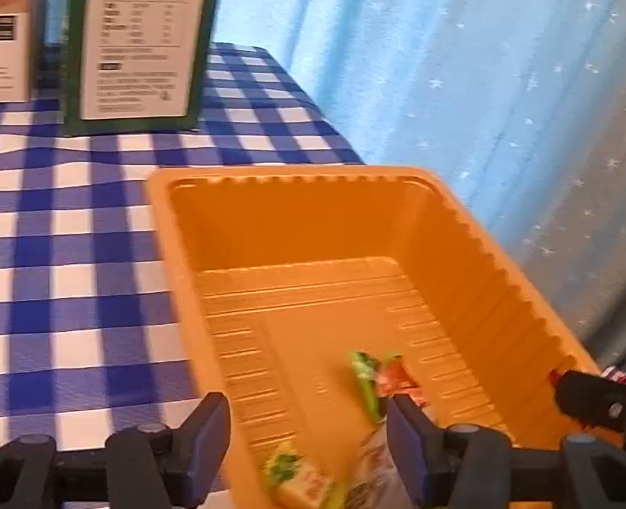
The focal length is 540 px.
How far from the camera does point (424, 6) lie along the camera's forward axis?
0.728 m

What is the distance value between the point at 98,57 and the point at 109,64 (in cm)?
1.1

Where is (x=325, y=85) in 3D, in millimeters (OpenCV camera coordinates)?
(20, -269, 827)

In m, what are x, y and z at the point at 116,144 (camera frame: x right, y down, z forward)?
(-0.168, -0.096, 0.435)

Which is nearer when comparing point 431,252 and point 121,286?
point 121,286

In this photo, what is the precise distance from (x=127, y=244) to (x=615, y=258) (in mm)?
1027

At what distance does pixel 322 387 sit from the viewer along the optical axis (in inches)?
11.91

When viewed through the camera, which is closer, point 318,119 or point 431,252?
point 431,252

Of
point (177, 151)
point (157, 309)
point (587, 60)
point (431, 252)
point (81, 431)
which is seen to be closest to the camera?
point (81, 431)

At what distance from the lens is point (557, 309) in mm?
1160

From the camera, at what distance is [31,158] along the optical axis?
0.389m

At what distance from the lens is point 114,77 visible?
1.353 feet

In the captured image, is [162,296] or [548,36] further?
[548,36]

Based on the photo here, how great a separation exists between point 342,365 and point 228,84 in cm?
38.7

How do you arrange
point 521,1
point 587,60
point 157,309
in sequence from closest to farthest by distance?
point 157,309 < point 521,1 < point 587,60

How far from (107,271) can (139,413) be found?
0.350 feet

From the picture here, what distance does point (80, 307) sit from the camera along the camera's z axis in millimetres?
300

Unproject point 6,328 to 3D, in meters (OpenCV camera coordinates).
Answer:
(-0.177, 0.041, 0.272)

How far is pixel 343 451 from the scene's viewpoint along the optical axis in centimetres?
27.3

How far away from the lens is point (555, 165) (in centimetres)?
98.4

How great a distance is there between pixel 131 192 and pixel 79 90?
4.38 inches

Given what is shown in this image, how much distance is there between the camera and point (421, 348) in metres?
0.347

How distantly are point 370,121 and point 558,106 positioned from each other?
0.355 metres
